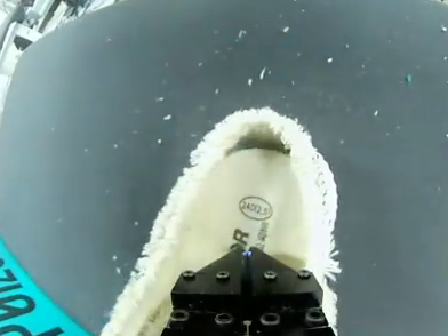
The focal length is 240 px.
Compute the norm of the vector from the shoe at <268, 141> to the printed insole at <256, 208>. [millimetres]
33 millimetres
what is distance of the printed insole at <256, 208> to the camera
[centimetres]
11.3 centimetres
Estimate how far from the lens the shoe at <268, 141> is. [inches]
4.0 inches
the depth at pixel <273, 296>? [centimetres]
7.3 centimetres
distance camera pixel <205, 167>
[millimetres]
102 millimetres
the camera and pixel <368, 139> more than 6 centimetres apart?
yes
